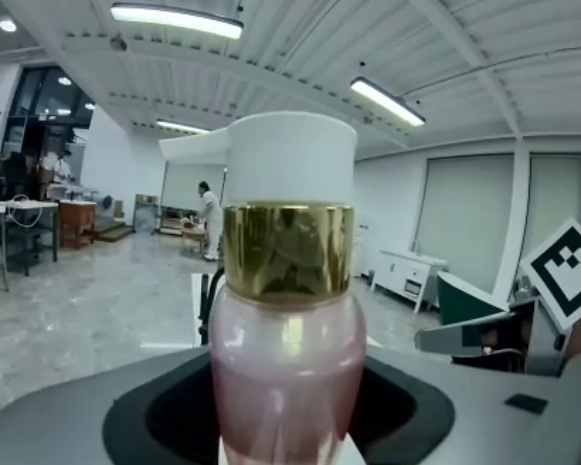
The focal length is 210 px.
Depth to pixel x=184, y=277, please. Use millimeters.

2723

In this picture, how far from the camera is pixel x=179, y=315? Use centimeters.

174.6

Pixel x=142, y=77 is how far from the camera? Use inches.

104.6

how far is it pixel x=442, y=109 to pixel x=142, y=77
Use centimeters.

467.4

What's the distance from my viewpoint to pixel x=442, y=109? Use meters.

2.497

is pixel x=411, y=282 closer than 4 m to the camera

yes

